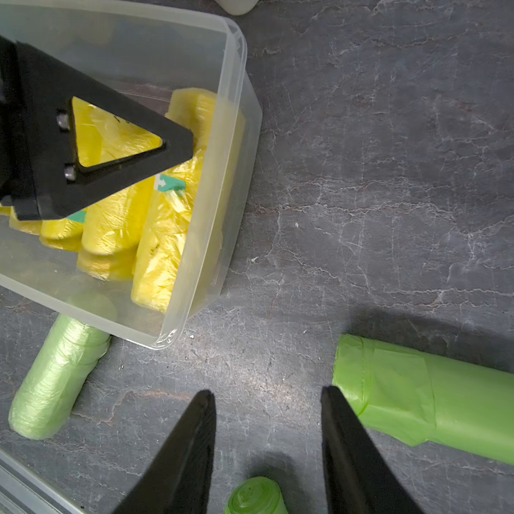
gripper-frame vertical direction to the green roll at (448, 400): Down.
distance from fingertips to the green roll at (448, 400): 14.7 cm.
